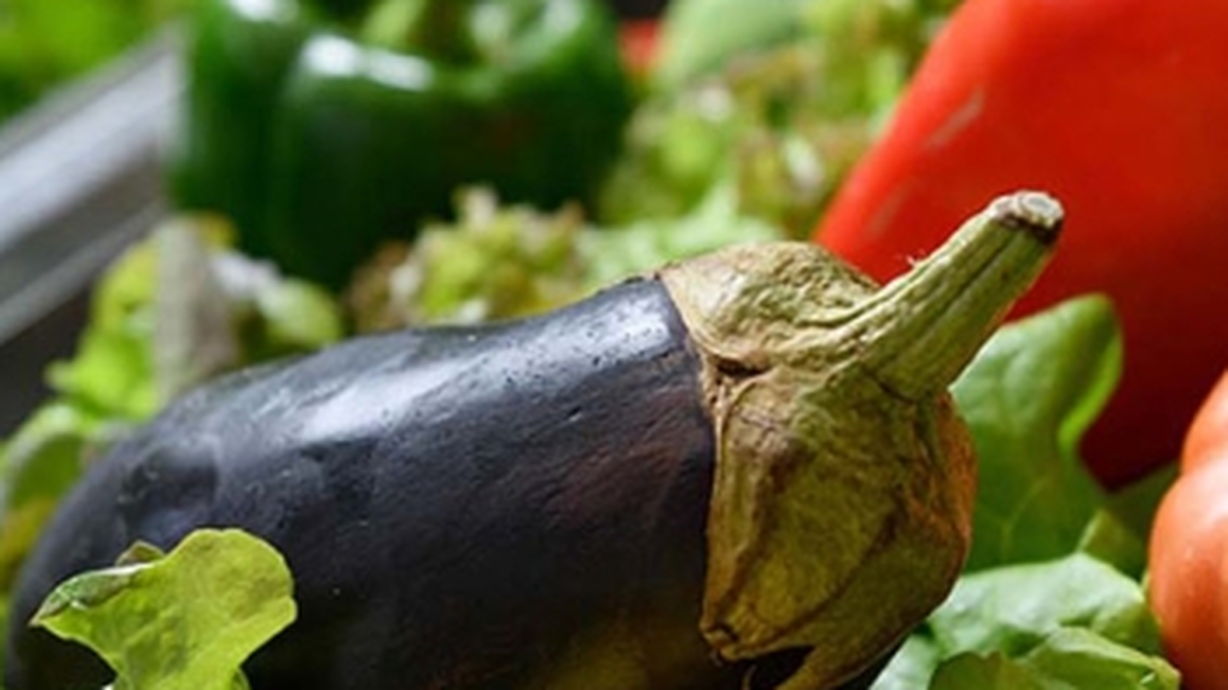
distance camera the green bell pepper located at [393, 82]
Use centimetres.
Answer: Roughly 85.4 cm.
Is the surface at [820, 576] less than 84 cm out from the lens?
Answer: Yes.
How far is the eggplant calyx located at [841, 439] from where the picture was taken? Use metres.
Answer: Roughly 0.541 m.
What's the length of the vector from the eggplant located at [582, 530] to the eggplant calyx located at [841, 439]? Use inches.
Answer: Roughly 1.5 in.
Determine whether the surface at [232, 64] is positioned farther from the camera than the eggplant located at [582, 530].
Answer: Yes.
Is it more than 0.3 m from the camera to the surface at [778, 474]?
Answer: Yes.
